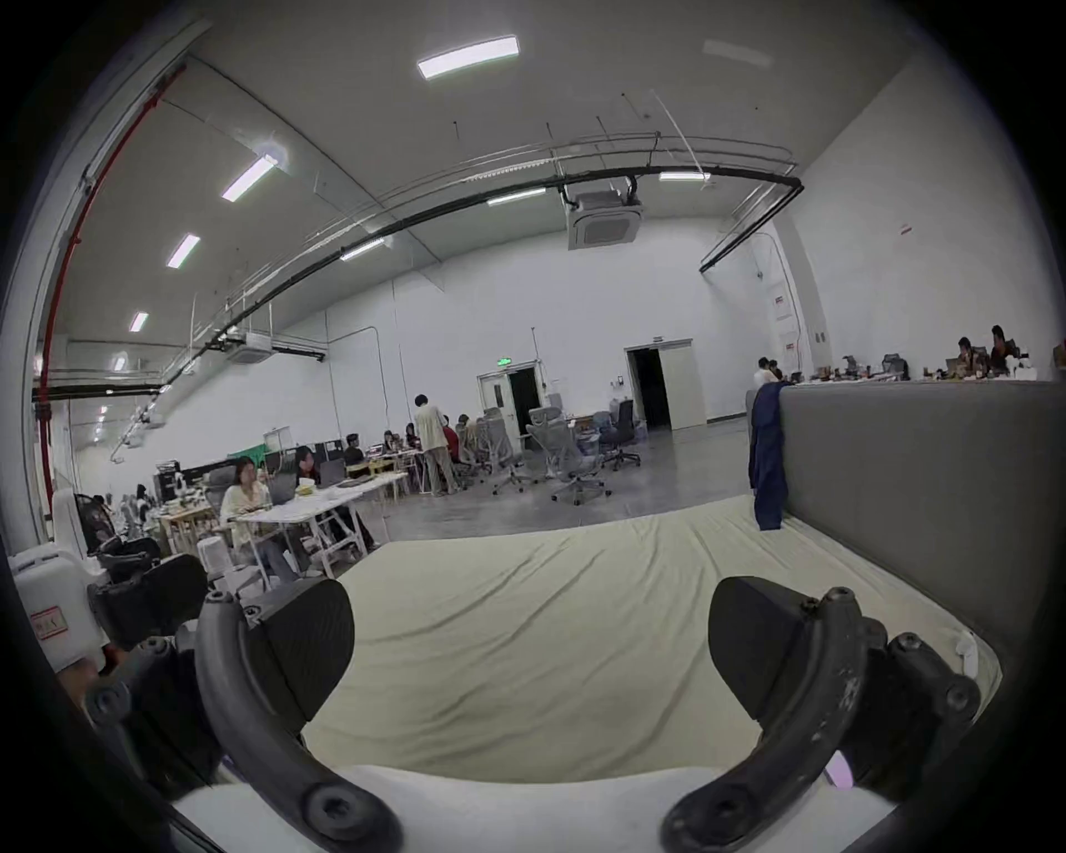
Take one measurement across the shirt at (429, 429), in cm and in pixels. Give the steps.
Real size ≈ 73.3 cm
Edges: (424, 404), (434, 448)
Size in pixels = √((434 − 424)² + (448 − 404)²) = 45 px
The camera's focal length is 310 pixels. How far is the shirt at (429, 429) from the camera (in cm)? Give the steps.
Distance = focal length × real size ÷ size in pixels = 310 × 73.3 ÷ 45 = 505.0 cm
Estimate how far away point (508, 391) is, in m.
7.449
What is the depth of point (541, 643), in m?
0.694
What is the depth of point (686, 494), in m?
2.880
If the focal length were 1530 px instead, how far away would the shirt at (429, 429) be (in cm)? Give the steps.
Distance = focal length × real size ÷ size in pixels = 1530 × 73.3 ÷ 45 = 2492.2 cm
